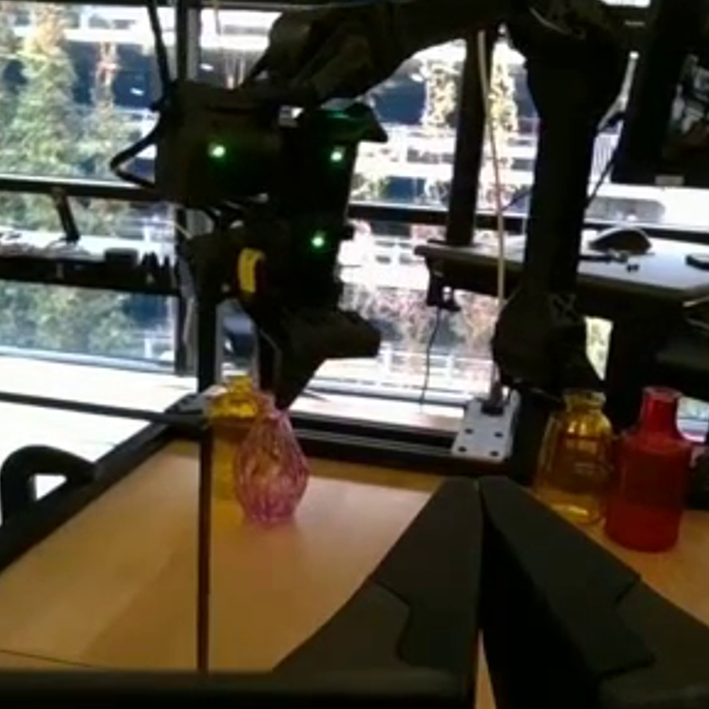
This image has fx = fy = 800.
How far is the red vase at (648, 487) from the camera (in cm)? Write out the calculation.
Real size ~ 13.2 cm
Opposite edges: (635, 549), (670, 391)
Apparent size = sqrt((670 - 635)**2 + (549 - 391)**2) = 162 px
Distance from the camera = focal length * real size / apparent size = 800 * 13.2 / 162 = 65.2 cm
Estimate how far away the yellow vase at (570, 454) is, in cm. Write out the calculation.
Real size ~ 5.6 cm
Opposite edges: (544, 449), (609, 463)
Apparent size = sqrt((609 - 544)**2 + (463 - 449)**2) = 66 px
Distance from the camera = focal length * real size / apparent size = 800 * 5.6 / 66 = 67.9 cm
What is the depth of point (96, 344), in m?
3.529
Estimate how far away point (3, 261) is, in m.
2.083
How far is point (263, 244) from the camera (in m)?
0.527
